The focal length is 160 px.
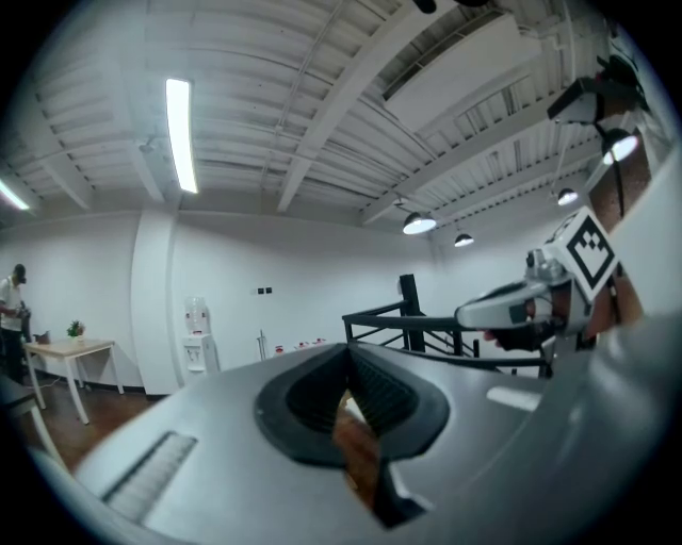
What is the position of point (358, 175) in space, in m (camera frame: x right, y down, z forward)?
(0.203, -1.150, 1.763)

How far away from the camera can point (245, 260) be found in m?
2.09

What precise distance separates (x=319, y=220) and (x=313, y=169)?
3.153ft

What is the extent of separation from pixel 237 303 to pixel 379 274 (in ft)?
9.06

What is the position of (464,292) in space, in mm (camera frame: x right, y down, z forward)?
(4027, 738, 4496)

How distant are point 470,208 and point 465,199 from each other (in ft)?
0.79

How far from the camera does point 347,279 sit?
296.5 cm

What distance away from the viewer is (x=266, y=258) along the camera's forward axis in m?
2.26

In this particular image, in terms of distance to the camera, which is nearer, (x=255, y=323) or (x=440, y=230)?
(x=255, y=323)

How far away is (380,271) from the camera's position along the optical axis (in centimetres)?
348.8

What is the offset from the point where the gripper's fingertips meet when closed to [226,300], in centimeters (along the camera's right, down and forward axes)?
(-155.3, 36.2, 174.6)

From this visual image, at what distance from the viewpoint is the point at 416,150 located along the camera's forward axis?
178.2 cm

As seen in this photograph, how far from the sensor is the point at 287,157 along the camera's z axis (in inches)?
67.05

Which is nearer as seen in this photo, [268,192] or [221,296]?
[221,296]

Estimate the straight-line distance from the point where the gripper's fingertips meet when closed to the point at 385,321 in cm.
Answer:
100.8

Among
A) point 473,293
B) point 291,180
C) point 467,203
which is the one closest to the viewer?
point 291,180

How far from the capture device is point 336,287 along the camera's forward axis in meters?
2.80

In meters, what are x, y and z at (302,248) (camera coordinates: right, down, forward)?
(-0.659, -0.356, 2.597)

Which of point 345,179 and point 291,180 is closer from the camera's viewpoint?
point 291,180

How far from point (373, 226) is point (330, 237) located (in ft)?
4.16

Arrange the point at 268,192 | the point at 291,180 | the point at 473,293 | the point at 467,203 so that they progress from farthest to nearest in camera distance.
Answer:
the point at 473,293 → the point at 467,203 → the point at 268,192 → the point at 291,180

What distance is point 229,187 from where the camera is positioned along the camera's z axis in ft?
6.37

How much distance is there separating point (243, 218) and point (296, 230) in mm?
867

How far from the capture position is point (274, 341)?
209.4cm

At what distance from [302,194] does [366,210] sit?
140.6 cm

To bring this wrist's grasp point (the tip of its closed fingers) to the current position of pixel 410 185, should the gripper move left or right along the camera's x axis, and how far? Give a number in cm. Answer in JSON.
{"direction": "right", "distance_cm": 112.6}

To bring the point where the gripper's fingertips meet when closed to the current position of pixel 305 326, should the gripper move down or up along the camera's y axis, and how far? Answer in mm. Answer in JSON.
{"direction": "down", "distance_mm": 826}
